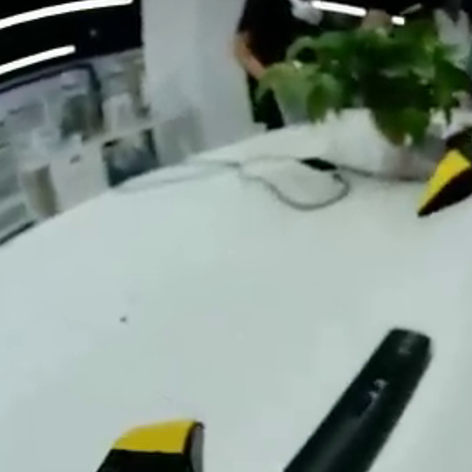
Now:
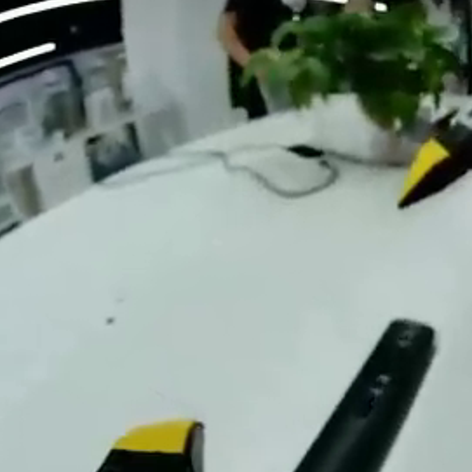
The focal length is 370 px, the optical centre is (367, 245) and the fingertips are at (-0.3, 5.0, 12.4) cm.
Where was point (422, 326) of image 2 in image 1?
[419, 335]
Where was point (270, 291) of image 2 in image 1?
[279, 298]
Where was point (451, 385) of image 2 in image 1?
[447, 391]
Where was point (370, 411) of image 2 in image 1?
[365, 411]
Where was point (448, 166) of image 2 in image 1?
[469, 178]
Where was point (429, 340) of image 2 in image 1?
[424, 348]
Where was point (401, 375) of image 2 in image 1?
[397, 380]
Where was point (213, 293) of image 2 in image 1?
[223, 298]
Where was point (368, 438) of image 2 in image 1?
[362, 436]
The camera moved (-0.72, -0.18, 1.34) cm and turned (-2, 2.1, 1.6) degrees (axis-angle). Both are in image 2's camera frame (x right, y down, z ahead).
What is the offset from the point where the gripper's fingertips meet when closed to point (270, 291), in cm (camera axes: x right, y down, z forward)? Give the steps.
Same point in image 1: (279, 298)
Lens distortion: small
Without the rotation = (279, 298) rotated by (2, -2.1, -1.6) degrees = (266, 288)
Disparity in x = 266 - 270 = -4 px, too small to triangulate
Depth ≈ 33.6 cm
Right of the camera ≈ -9.1 cm
Down from the camera ≈ 4.3 cm
From the fingertips = (right, down, depth) - fingertips = (-9.1, 4.3, 33.6) - (-0.3, 5.0, 12.4) = (-8.8, -0.7, 21.2) cm
Between the fingers? no
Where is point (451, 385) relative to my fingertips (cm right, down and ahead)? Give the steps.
Same point in image 1: (447, 391)
Lens distortion: noticeable, but triangulation still works here
Without the rotation = (447, 391) rotated by (2, -2.1, -1.6) degrees = (436, 373)
Disparity in x = 436 - 451 = -15 px
Pixels from centre = 436 - 367 = 69 px
Depth = (focal length * move right - pixels from centre * move ahead) / disparity = (370 * (-0.72) - 69 * 1.34) / (-15) = (-266.4 - 92.46) / (-15) = -358.86 / (-15) = 23.9 cm
Right of the camera ≈ 5.9 cm
Down from the camera ≈ 9.7 cm
From the fingertips = (right, down, depth) - fingertips = (5.9, 9.7, 23.9) - (-0.3, 5.0, 12.4) = (6.2, 4.7, 11.5) cm
Between the fingers? no
